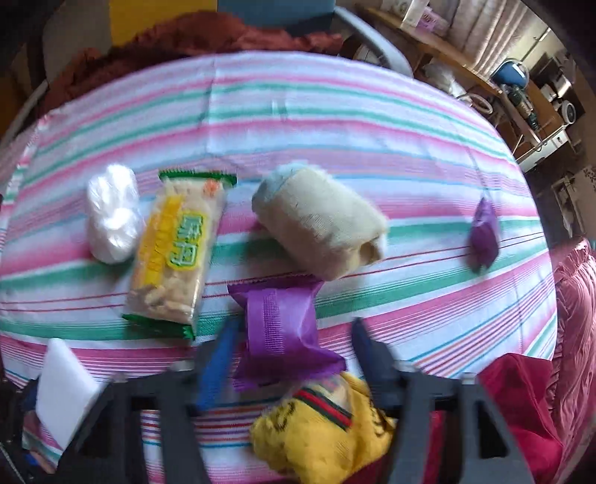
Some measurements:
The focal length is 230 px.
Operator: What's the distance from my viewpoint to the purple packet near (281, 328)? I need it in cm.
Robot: 10.3 centimetres
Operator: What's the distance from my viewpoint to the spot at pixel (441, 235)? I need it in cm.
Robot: 17.4 centimetres
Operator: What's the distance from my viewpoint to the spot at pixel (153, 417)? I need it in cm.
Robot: 10.4 centimetres
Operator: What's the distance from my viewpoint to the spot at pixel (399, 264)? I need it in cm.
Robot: 16.0 centimetres
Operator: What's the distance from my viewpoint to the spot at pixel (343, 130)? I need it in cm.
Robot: 18.9 centimetres
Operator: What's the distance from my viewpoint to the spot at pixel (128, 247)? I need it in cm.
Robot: 12.2 centimetres
